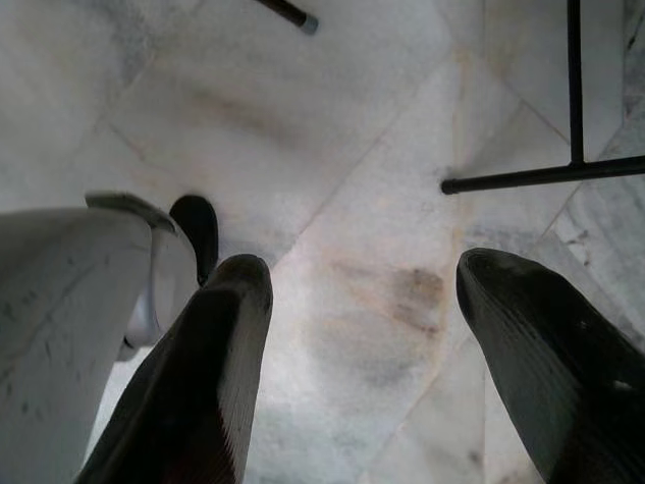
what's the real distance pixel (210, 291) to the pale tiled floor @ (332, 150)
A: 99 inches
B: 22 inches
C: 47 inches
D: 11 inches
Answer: B
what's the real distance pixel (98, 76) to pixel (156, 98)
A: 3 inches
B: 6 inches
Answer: A
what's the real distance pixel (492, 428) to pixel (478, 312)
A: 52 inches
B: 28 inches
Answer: B
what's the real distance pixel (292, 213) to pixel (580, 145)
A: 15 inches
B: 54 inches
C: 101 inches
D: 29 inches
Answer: A
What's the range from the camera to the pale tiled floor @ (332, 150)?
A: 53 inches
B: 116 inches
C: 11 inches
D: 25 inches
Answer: D
